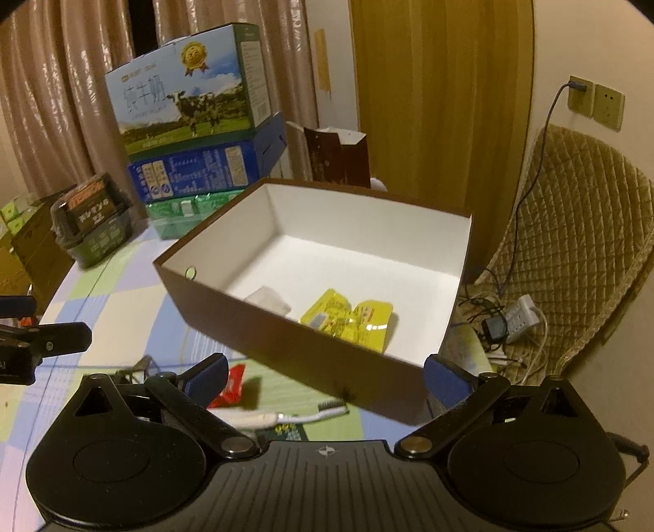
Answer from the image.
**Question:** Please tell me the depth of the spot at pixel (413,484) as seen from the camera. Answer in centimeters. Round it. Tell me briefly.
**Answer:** That's 5cm.

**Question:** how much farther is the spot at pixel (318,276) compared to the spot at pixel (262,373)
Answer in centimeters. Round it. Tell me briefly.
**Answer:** My estimate is 11cm.

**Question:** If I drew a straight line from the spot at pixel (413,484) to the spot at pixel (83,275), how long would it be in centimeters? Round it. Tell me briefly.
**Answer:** Around 76cm.

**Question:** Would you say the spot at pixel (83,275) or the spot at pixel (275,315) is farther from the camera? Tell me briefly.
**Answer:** It's the spot at pixel (83,275).

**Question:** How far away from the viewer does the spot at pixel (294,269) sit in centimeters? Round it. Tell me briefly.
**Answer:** Roughly 48cm.

